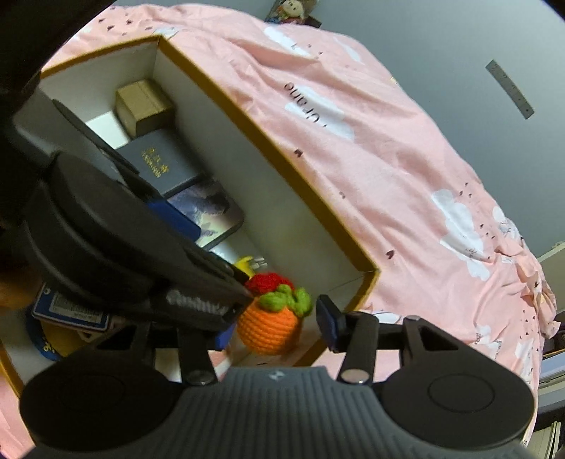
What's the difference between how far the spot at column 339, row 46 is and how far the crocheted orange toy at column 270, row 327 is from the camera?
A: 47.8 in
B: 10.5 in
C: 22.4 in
C

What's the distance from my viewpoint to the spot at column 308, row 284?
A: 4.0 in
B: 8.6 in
B

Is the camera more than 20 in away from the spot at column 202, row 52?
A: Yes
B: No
B

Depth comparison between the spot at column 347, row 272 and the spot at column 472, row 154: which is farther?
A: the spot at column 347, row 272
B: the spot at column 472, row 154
B

